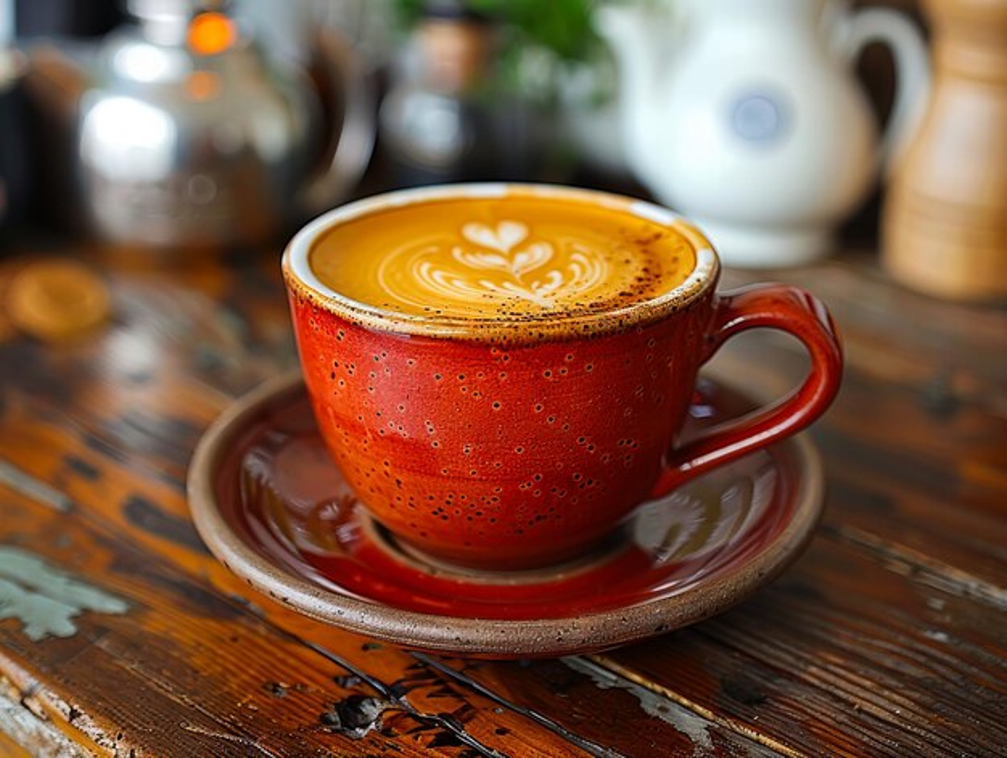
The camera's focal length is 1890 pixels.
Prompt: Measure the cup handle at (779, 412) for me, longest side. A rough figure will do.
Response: Tip to tip, the cup handle at (779, 412) measures about 59 millimeters.

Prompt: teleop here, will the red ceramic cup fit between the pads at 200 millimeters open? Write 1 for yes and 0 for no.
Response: 1

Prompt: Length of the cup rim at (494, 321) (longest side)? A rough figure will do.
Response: At full length, the cup rim at (494, 321) measures close to 97 millimeters.

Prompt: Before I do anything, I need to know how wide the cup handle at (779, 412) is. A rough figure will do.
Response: Side to side, the width of the cup handle at (779, 412) is about 33 millimeters.

